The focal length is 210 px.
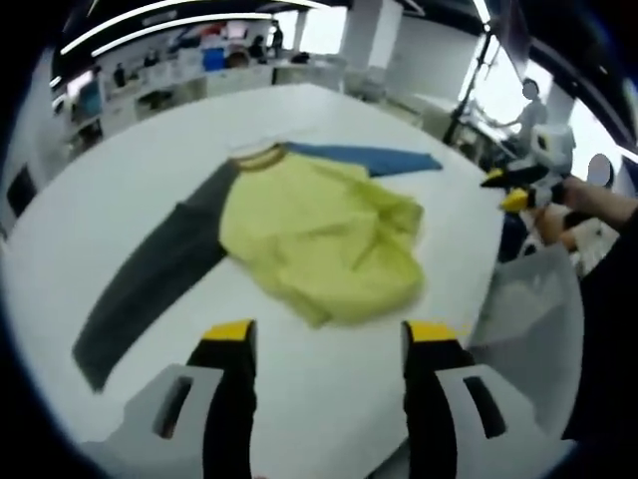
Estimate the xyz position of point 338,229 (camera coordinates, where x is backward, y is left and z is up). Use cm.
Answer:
(-31.0, -1.7, 0.6)

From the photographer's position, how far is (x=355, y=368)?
193 mm

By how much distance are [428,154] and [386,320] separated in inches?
22.21

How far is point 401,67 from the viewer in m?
3.495

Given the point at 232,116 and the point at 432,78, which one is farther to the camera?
the point at 432,78

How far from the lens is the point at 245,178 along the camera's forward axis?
0.360 m

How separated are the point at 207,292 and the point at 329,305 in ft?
0.477

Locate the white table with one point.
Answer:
[110, 190]

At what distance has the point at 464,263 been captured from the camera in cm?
31.6

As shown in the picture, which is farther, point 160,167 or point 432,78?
point 432,78

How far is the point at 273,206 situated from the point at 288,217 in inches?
1.33

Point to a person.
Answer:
[528, 105]

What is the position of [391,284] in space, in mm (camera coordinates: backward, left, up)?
(-242, -78, -62)

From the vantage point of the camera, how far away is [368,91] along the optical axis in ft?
9.277

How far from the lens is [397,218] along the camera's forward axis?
0.322 metres

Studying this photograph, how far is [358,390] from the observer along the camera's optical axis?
0.176 metres

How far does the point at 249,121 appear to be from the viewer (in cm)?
54.5

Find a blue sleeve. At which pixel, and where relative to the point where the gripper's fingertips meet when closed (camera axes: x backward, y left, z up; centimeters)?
[369,158], offset (-35.6, -10.5, 23.0)

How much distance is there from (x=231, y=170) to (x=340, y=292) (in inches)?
12.11
